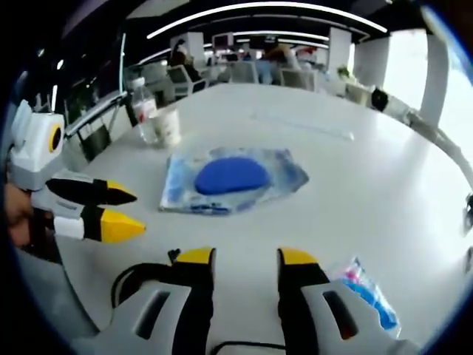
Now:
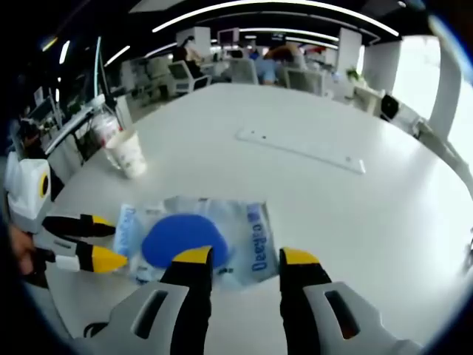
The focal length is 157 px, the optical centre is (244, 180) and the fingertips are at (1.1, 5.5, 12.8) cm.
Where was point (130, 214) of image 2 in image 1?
[179, 162]
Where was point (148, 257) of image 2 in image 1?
[202, 188]
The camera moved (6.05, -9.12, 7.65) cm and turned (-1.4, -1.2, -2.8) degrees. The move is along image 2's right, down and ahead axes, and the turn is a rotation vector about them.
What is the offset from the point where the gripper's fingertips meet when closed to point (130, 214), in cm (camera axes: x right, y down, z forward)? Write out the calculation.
In image 1: (179, 162)
Lens distortion: too large to triangulate
Depth ≈ 18.1 cm
Right of the camera ≈ -16.6 cm
Down from the camera ≈ 5.0 cm
Offset = (right, down, depth) − fingertips = (-16.6, 5.0, 18.1) − (1.1, 5.5, 12.8) = (-17.7, -0.5, 5.3) cm
Would closing now pinch that exact spot? no
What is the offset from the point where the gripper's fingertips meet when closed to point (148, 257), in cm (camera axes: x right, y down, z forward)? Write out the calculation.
In image 1: (202, 188)
Lens distortion: too large to triangulate
Depth ≈ 14.7 cm
Right of the camera ≈ -11.6 cm
Down from the camera ≈ 9.4 cm
Offset = (right, down, depth) − fingertips = (-11.6, 9.4, 14.7) − (1.1, 5.5, 12.8) = (-12.7, 3.9, 1.9) cm
Would closing now pinch that exact spot? no
